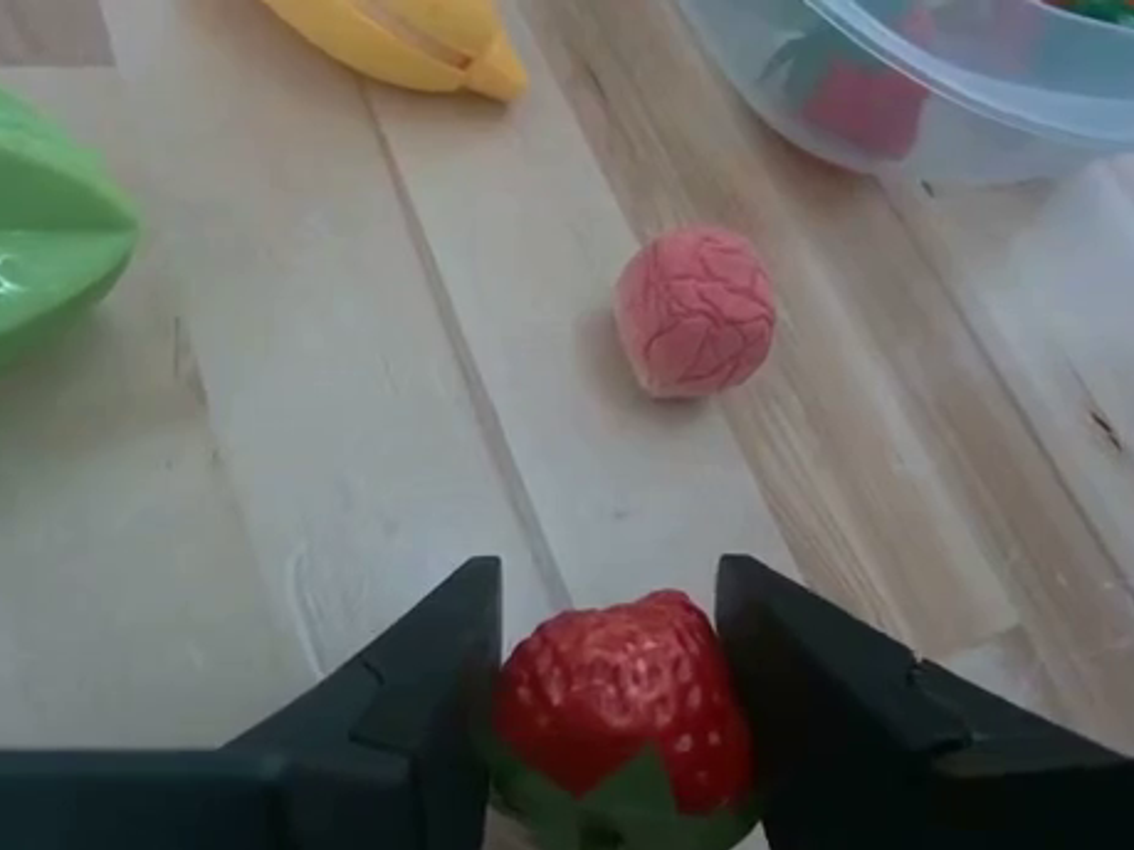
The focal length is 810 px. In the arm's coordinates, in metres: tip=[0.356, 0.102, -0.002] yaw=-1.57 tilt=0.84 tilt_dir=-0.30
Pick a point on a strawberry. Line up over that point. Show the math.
Strawberry: at (623, 705)
Going straight down, the gripper lands at: (566, 615)
Offset right in the picture ≈ -0.007 m (as if seen from straight overhead; perspective puts the point's pixel right of the landing spot)
Offset up in the picture ≈ -0.018 m
Picture right, in the arm's axes = (cos(yaw), sin(yaw)) = (cos(-1.57), sin(-1.57)) = (0.001, -1.000)
Picture up, in the arm's axes = (-sin(yaw), cos(yaw)) = (1.000, 0.001)
Move = offset right × picture right + offset up × picture up = -0.007 × (0.001, -1.000) + (-0.018) × (1.000, 0.001) = (-0.018, 0.007) m
Goal = tip + move = (0.356, 0.102) + (-0.018, 0.007) = (0.338, 0.109) m
Length of the move = √((-0.018)² + 0.007²) = 0.019 m
Lined up to begin with (within 0.02 m)? 0.019 < 0.02, so yes
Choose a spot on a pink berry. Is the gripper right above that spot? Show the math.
Pink berry: at (695, 312)
Going straight down, the gripper lands at: (566, 615)
Offset right in the picture ≈ 0.015 m
Offset up in the picture ≈ 0.046 m
Picture right, in the arm's axes = (cos(yaw), sin(yaw)) = (cos(-1.57), sin(-1.57)) = (0.001, -1.000)
Picture up, in the arm's axes = (-sin(yaw), cos(yaw)) = (1.000, 0.001)
Move = offset right × picture right + offset up × picture up = 0.015 × (0.001, -1.000) + 0.046 × (1.000, 0.001) = (0.046, -0.015) m
Goal = tip + move = (0.356, 0.102) + (0.046, -0.015) = (0.402, 0.087) m
Length of the move = √(0.046² + (-0.015)²) = 0.048 m
Lined up (within 0.02 m)? 0.048 ≥ 0.02, so no
